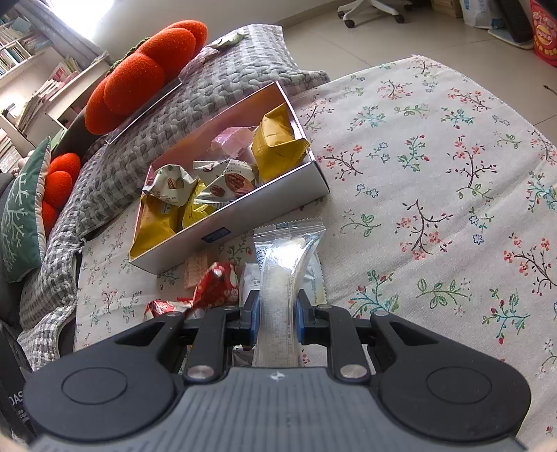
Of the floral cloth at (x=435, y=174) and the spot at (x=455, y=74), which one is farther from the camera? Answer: the spot at (x=455, y=74)
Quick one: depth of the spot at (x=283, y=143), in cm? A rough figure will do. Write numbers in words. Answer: twenty-three centimetres
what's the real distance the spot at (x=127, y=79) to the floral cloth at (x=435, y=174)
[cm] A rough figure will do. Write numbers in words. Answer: fifty-three centimetres
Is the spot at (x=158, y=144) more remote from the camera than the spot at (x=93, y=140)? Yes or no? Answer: no
